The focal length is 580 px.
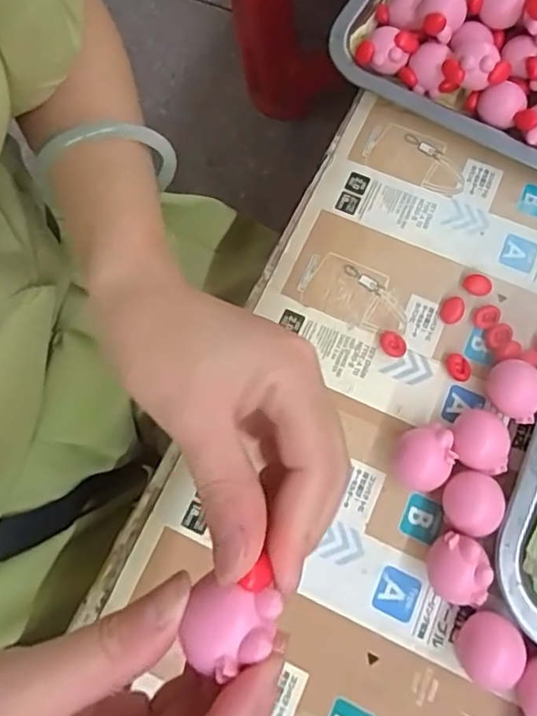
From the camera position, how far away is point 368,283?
332 mm

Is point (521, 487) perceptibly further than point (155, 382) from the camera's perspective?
Yes

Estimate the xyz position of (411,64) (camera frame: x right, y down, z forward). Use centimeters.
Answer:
(8.8, -18.3, 32.7)

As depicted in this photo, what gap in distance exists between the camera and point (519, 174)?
0.328m

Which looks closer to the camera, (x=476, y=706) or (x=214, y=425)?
(x=214, y=425)

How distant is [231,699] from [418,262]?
229 mm

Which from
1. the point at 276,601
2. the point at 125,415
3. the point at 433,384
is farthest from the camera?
the point at 125,415

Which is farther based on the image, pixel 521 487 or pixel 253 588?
pixel 521 487

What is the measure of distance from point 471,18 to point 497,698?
14.47 inches

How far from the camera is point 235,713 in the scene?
17.9 centimetres

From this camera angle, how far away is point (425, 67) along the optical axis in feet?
1.059

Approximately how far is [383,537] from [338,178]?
0.666ft

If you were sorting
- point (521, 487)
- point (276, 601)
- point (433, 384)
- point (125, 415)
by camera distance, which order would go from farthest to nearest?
point (125, 415) > point (433, 384) > point (521, 487) > point (276, 601)

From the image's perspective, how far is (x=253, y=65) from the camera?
1.116 metres

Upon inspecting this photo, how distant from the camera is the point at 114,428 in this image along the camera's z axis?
386mm

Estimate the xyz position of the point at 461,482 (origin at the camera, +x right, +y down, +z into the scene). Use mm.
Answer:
(96, 59, 292)

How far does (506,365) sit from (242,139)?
1051mm

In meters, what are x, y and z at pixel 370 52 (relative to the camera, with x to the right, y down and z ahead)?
(0.062, -0.188, 0.325)

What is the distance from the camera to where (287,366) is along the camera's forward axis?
0.199 meters

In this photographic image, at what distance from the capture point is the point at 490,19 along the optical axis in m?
0.313

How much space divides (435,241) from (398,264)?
27 millimetres

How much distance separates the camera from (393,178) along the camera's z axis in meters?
0.340

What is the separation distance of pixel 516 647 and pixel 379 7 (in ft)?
1.183
